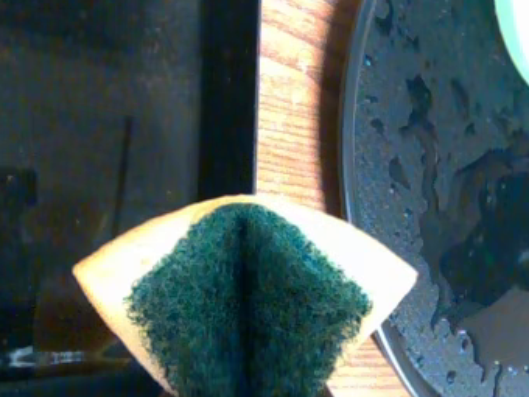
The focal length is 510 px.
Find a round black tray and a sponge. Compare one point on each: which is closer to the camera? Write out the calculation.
Round black tray: at (451, 134), depth ≈ 27.5 cm
Sponge: at (241, 290), depth ≈ 7.5 cm
Depths: 7.5 < 27.5
Closer to the camera: sponge
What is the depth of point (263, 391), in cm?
6.9
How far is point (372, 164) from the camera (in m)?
0.25
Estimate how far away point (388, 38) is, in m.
0.26
